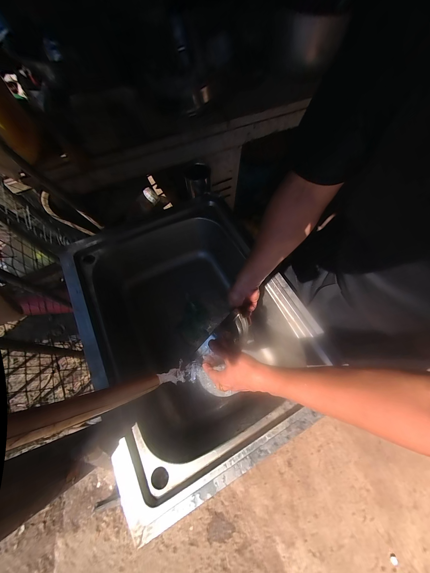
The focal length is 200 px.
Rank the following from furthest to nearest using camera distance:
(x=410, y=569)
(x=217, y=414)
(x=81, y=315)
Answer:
(x=410, y=569) → (x=217, y=414) → (x=81, y=315)

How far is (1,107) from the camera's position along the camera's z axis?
0.451 m

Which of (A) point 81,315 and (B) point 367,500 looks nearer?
(A) point 81,315

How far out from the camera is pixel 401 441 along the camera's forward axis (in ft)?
0.679

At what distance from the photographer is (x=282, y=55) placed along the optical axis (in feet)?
2.684

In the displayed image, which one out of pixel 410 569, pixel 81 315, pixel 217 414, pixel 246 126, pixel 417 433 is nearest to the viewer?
pixel 417 433

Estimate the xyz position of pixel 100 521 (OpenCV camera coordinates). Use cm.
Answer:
(-49.5, 102.0, 88.5)

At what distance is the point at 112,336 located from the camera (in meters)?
0.603

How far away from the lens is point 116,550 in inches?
33.10

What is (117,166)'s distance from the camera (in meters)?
0.572

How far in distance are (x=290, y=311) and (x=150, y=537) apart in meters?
0.476

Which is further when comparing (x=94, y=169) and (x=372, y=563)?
(x=372, y=563)

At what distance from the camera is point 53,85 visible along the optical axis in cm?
60.2

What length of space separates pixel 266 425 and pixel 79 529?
116.2cm

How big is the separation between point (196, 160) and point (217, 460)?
0.799 meters

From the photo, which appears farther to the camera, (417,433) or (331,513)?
(331,513)

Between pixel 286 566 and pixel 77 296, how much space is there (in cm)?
127.6

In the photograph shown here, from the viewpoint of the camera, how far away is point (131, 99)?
655mm

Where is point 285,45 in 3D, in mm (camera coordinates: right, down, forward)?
(278, -957, 809)

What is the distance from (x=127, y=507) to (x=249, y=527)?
0.840 m

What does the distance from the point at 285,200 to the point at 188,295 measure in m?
0.465

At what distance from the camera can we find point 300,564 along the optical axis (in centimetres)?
80.3

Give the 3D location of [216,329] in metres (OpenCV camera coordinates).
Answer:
(0.005, 0.122, 0.572)
